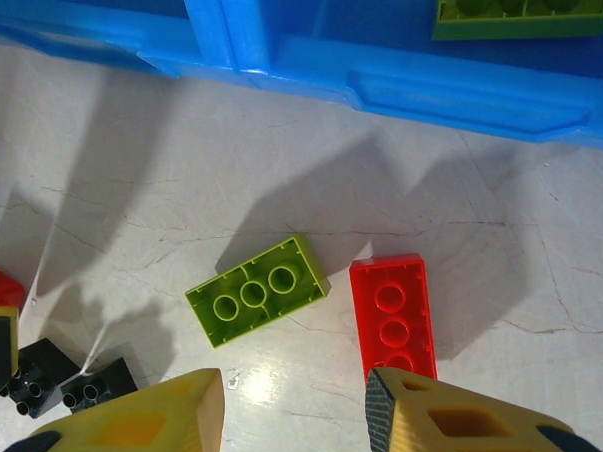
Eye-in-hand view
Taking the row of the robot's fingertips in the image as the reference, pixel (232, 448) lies below it.
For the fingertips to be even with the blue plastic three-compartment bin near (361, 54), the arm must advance 7.6 centimeters.
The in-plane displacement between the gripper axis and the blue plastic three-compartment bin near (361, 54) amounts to 2.2 centimeters to the right and 7.1 centimeters up.
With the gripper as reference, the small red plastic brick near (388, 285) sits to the right.
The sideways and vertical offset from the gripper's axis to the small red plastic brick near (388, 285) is 4.1 centimeters to the right and 2.0 centimeters down.
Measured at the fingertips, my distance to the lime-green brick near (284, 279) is 9.8 centimeters.
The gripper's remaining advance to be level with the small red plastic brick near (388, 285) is 7.7 centimeters.
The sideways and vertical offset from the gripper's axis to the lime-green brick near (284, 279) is 0.4 centimeters to the left and 2.8 centimeters down.
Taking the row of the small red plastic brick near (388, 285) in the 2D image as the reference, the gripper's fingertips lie below it.
